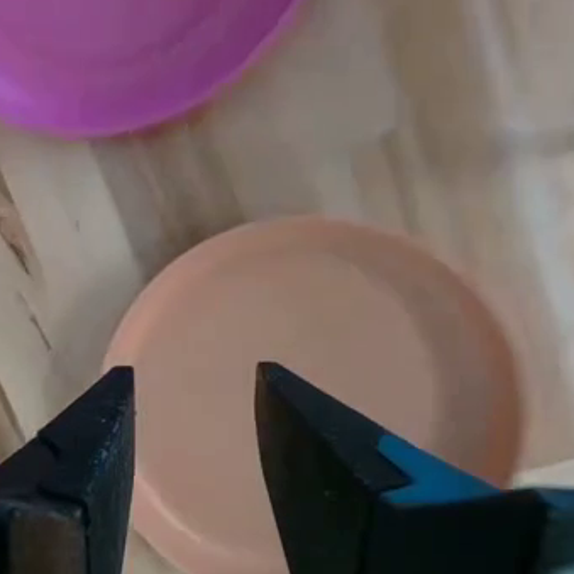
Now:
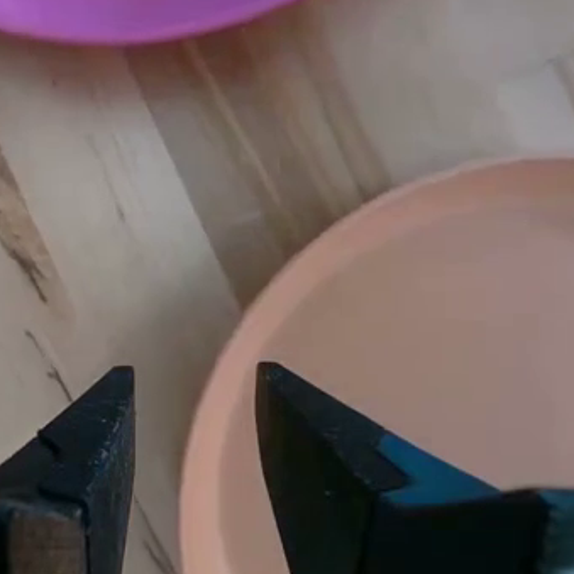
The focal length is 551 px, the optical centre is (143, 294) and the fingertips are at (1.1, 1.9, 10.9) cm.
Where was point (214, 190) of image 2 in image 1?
[134, 213]
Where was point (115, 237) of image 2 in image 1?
[73, 239]
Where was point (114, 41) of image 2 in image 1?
[81, 136]
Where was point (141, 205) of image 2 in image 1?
[88, 219]
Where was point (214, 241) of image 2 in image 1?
[132, 244]
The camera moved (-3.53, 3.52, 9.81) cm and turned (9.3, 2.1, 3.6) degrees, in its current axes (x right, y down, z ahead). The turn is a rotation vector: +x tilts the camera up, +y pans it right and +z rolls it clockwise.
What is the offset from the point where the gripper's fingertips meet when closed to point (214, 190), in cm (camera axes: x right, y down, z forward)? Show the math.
In image 1: (134, 213)
Lens distortion: small
With the camera's turn undone = (134, 213) rotated by (-9.3, -2.1, -3.6) degrees = (112, 304)
Shift in y = 304 - 190 = 114 px
Pixels from centre = 304 - 294 = 10 px
Depth = (focal length × move down - pixels from centre × move ahead) / shift = (551 × 3.52 - 10 × 9.81) / 114 = (1939.52 - 98.1) / 114 = 1841.42 / 114 = 16.2 cm
Right of the camera = (x - centre x) × depth / focal length = (214 - 143) × 16.2 / 551 = 2.1 cm
Down from the camera = (y - centre y) × depth / focal length = (190 - 294) × 16.2 / 551 = -3.1 cm
Offset = (right, down, depth) - fingertips = (2.1, -3.1, 16.2) - (1.1, 1.9, 10.9) = (1.0, -5.0, 5.3) cm
If I closed now, would that point be between the fingertips? no
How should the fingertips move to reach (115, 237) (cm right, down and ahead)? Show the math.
In image 1: (73, 239)
Lens distortion: small
With the camera's turn undone = (73, 239) rotated by (-9.3, -2.1, -3.6) degrees = (52, 334)
Shift in y = 334 - 237 = 97 px
Pixels from centre = 334 - 294 = 40 px
Depth = (focal length × move down - pixels from centre × move ahead) / shift = (551 × 3.52 - 40 × 9.81) / 97 = (1939.52 - 392.4) / 97 = 1547.12 / 97 = 15.9 cm
Right of the camera = (x - centre x) × depth / focal length = (115 - 143) × 15.9 / 551 = -0.8 cm
Down from the camera = (y - centre y) × depth / focal length = (237 - 294) × 15.9 / 551 = -1.6 cm
Offset = (right, down, depth) - fingertips = (-0.8, -1.6, 15.9) - (1.1, 1.9, 10.9) = (-1.9, -3.5, 5.0) cm
If I closed now, would that point be between the fingertips? no
